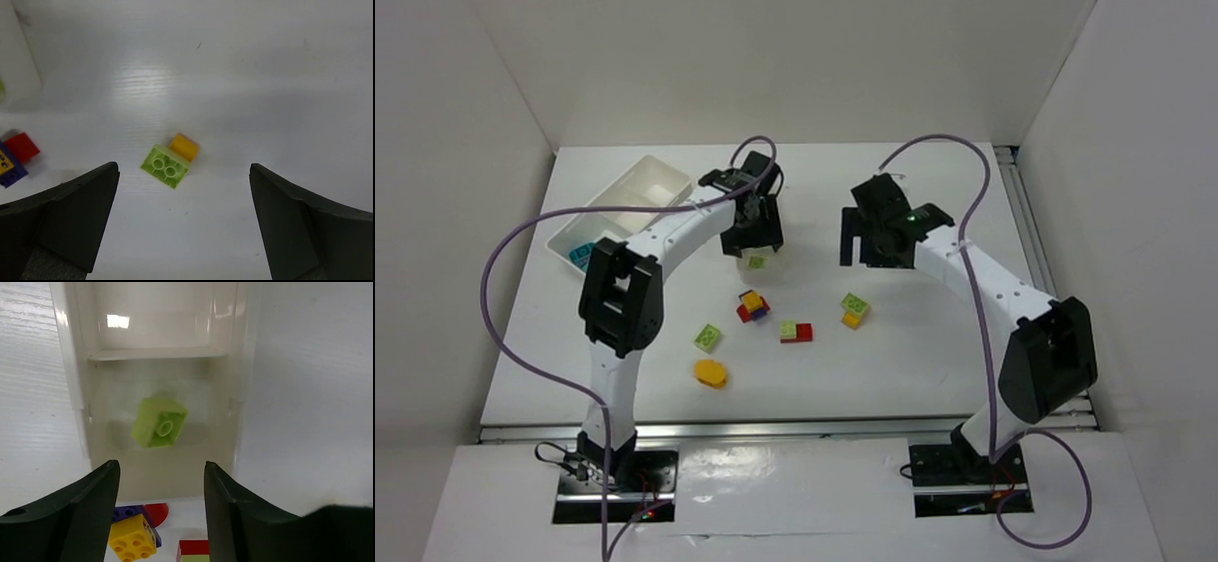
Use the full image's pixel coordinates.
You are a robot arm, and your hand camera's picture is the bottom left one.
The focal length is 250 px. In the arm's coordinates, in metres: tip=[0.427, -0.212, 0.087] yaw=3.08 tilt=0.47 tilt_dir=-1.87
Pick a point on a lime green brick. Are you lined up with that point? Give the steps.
Lime green brick: at (159, 421)
Where the gripper would land: (152, 434)
Error right in the picture ≈ 0.006 m
Error up in the picture ≈ 0.012 m
Picture right, in the arm's axes = (cos(yaw), sin(yaw)) = (cos(3.08), sin(3.08)) = (-0.998, 0.062)
Picture up, in the arm's axes = (-sin(yaw), cos(yaw)) = (-0.062, -0.998)
Move = error right × picture right + error up × picture up = 0.006 × (-0.998, 0.062) + 0.012 × (-0.062, -0.998) = (-0.007, -0.012) m
New position = tip + move = (0.427, -0.212) + (-0.007, -0.012) = (0.420, -0.224) m
Distance to move = √((-0.007)² + (-0.012)²) = 0.014 m
Lined up (within 0.02 m)? 0.014 < 0.02, so yes
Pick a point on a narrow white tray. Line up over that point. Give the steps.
Narrow white tray: at (72, 378)
Where the gripper would land: (152, 434)
Error right in the picture ≈ -0.043 m
Error up in the picture ≈ 0.051 m
Picture right, in the arm's axes = (cos(yaw), sin(yaw)) = (cos(3.08), sin(3.08)) = (-0.998, 0.062)
Picture up, in the arm's axes = (-sin(yaw), cos(yaw)) = (-0.062, -0.998)
Move = error right × picture right + error up × picture up = -0.043 × (-0.998, 0.062) + 0.051 × (-0.062, -0.998) = (0.040, -0.054) m
New position = tip + move = (0.427, -0.212) + (0.040, -0.054) = (0.467, -0.266) m
Distance to move = √(0.040² + (-0.054)²) = 0.067 m
Lined up to begin with (within 0.02 m)? 0.067 ≥ 0.02, so no
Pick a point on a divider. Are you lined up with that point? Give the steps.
Divider: at (155, 354)
Where the gripper would land: (152, 434)
Error right in the picture ≈ 0.003 m
Error up in the picture ≈ 0.059 m
Picture right, in the arm's axes = (cos(yaw), sin(yaw)) = (cos(3.08), sin(3.08)) = (-0.998, 0.062)
Picture up, in the arm's axes = (-sin(yaw), cos(yaw)) = (-0.062, -0.998)
Move = error right × picture right + error up × picture up = 0.003 × (-0.998, 0.062) + 0.059 × (-0.062, -0.998) = (-0.007, -0.059) m
New position = tip + move = (0.427, -0.212) + (-0.007, -0.059) = (0.420, -0.271) m
Distance to move = √((-0.007)² + (-0.059)²) = 0.059 m
Lined up (within 0.02 m)? 0.059 ≥ 0.02, so no
